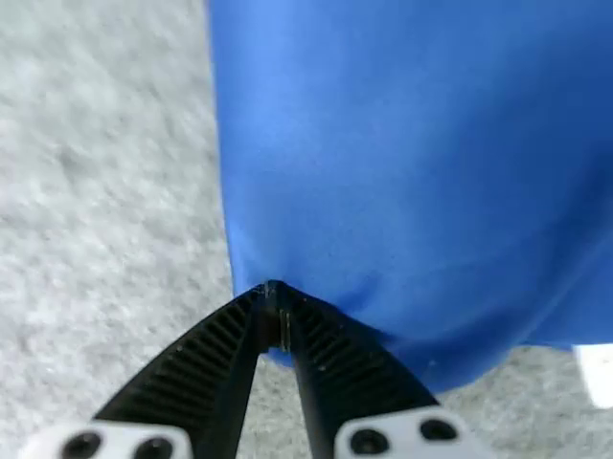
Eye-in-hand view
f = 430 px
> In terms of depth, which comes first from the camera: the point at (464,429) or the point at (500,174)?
The point at (464,429) is closer to the camera.
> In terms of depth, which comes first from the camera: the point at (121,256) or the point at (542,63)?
The point at (542,63) is closer to the camera.
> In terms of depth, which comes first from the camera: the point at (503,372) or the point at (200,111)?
The point at (200,111) is closer to the camera.
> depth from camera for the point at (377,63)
Around 108 mm.
